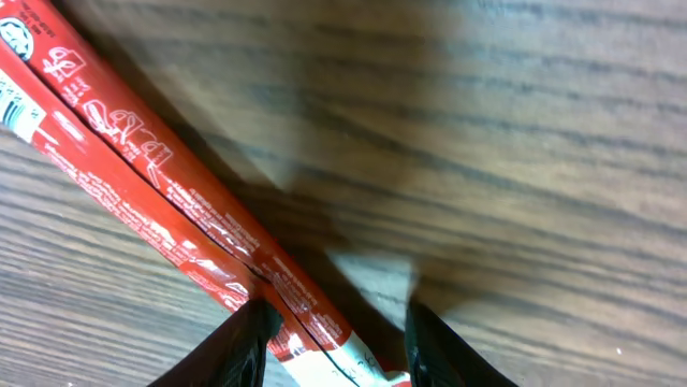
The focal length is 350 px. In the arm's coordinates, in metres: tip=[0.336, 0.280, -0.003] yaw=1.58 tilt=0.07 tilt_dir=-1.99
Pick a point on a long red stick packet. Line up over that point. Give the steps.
Long red stick packet: at (72, 109)
Going straight down, the gripper lands at: (339, 319)
Error right in the image ≈ -0.059 m
Error up in the image ≈ 0.056 m
Image right, in the arm's axes = (cos(yaw), sin(yaw)) = (cos(1.58), sin(1.58)) = (-0.009, 1.000)
Image up, in the arm's axes = (-sin(yaw), cos(yaw)) = (-1.000, -0.009)
Move = error right · image right + error up · image up = -0.059 · (-0.009, 1.000) + 0.056 · (-1.000, -0.009) = (-0.055, -0.060) m
Goal = tip + move = (0.336, 0.280) + (-0.055, -0.060) = (0.281, 0.220) m
Distance to move = √((-0.055)² + (-0.060)²) = 0.081 m
Already lined up (within 0.02 m)? 0.081 ≥ 0.02, so no
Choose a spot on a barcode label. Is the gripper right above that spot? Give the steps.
Barcode label: at (23, 114)
Going straight down, the gripper lands at: (339, 319)
Error right in the image ≈ -0.071 m
Error up in the image ≈ 0.055 m
Image right, in the arm's axes = (cos(yaw), sin(yaw)) = (cos(1.58), sin(1.58)) = (-0.009, 1.000)
Image up, in the arm's axes = (-sin(yaw), cos(yaw)) = (-1.000, -0.009)
Move = error right · image right + error up · image up = -0.071 · (-0.009, 1.000) + 0.055 · (-1.000, -0.009) = (-0.054, -0.071) m
Goal = tip + move = (0.336, 0.280) + (-0.054, -0.071) = (0.282, 0.209) m
Distance to move = √((-0.054)² + (-0.071)²) = 0.089 m
Lined up (within 0.02 m)? 0.089 ≥ 0.02, so no
